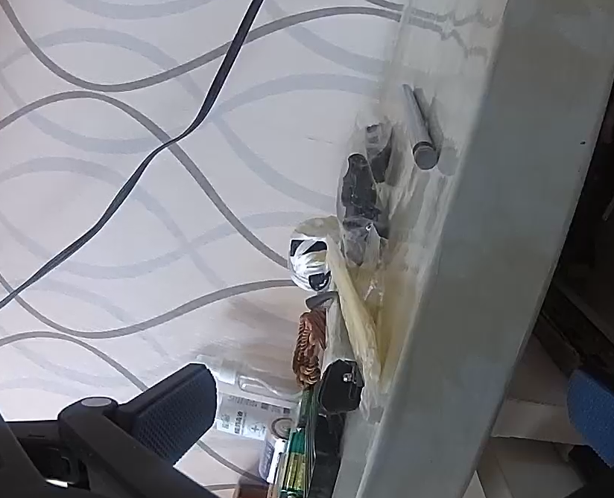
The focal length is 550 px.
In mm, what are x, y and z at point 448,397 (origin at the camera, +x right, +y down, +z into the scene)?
(37, 40, 143)

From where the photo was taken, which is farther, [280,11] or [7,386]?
[7,386]

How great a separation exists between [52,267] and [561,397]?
530mm

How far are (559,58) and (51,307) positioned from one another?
583 millimetres

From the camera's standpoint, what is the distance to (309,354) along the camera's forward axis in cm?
39.9

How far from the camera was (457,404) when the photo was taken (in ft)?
0.47

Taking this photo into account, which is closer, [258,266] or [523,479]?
[523,479]

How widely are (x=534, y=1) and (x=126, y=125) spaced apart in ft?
1.49

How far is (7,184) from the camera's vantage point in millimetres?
541

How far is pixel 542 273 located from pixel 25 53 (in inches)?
21.56

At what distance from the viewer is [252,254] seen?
20.55 inches

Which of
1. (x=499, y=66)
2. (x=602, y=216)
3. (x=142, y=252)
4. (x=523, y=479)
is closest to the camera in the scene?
(x=499, y=66)

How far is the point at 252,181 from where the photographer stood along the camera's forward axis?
0.50 metres

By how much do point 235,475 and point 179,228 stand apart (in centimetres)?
29.7

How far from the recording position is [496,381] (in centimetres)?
14.1

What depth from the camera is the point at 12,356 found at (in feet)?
1.99

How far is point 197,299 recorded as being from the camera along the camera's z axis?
0.55 m

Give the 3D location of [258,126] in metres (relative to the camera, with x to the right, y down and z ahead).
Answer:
(-0.045, -0.108, 0.486)

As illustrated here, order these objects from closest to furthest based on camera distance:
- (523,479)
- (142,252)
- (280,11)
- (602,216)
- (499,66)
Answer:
(499,66), (523,479), (602,216), (280,11), (142,252)

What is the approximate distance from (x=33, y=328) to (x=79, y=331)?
6.5cm

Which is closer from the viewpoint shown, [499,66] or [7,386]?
[499,66]

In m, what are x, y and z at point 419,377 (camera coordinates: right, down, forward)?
(0.029, 0.034, 0.141)

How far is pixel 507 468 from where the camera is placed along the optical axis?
178 mm
